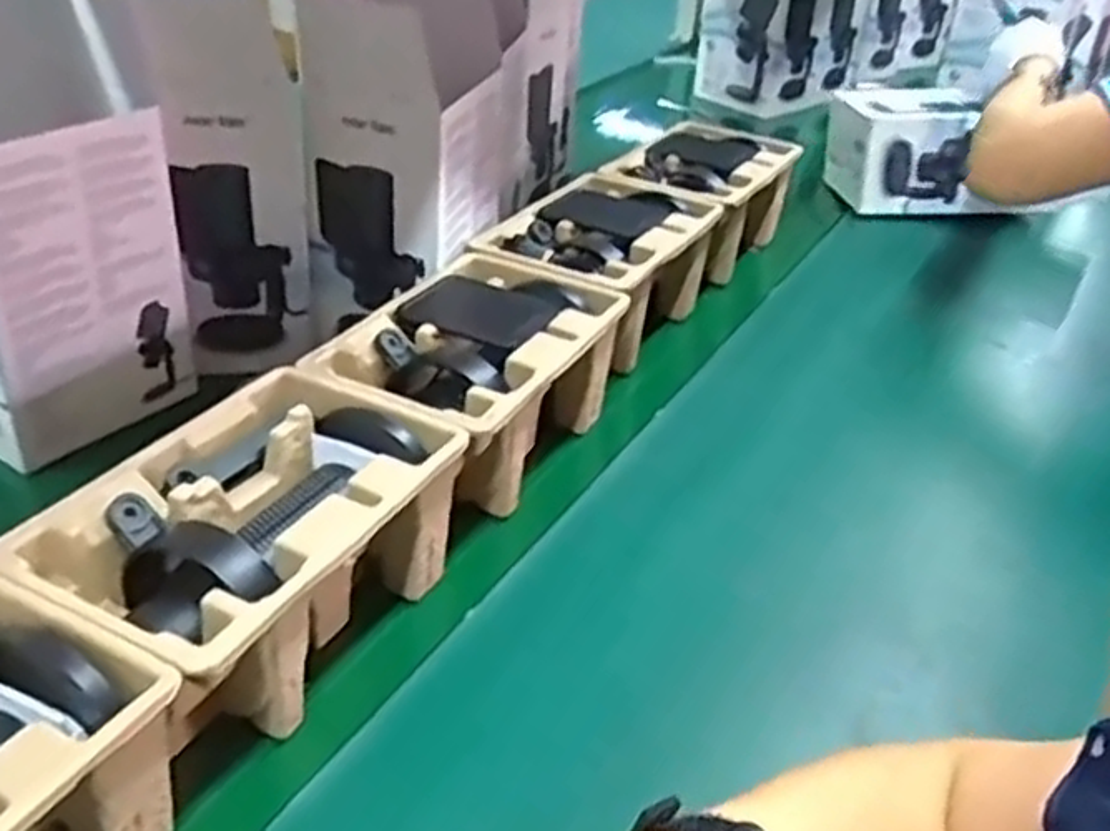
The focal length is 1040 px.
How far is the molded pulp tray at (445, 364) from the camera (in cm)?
76.3
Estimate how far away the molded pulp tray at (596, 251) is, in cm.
94.5
